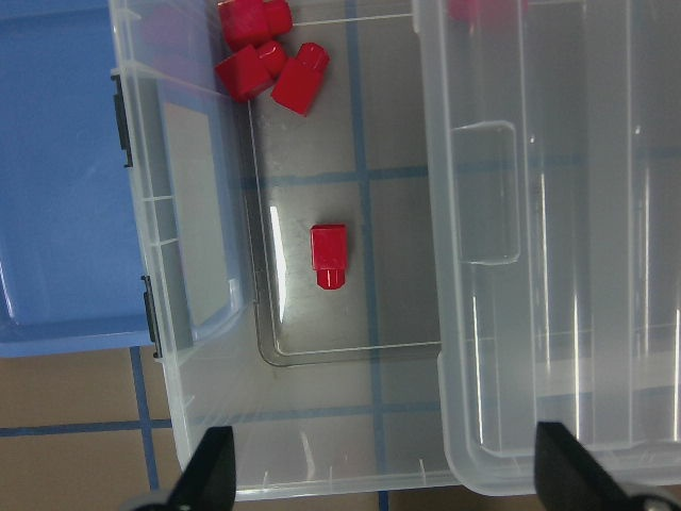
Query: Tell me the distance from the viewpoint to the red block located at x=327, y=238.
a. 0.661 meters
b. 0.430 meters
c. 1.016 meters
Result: b. 0.430 meters
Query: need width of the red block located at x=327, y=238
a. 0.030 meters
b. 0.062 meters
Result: a. 0.030 meters
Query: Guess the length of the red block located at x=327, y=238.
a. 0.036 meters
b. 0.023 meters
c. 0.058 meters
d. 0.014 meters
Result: c. 0.058 meters
